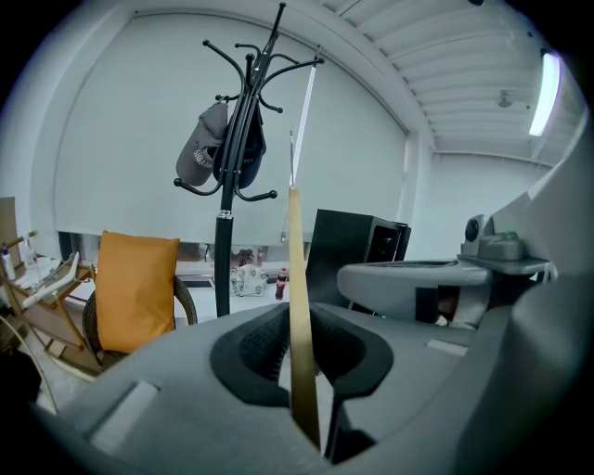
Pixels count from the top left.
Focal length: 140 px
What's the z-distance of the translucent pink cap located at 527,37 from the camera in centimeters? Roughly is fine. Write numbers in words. Not in the image.
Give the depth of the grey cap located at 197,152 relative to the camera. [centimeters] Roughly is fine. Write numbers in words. Thirty-one centimetres.
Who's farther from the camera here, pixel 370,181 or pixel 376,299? Pixel 370,181.
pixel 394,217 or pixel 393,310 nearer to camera Pixel 393,310.
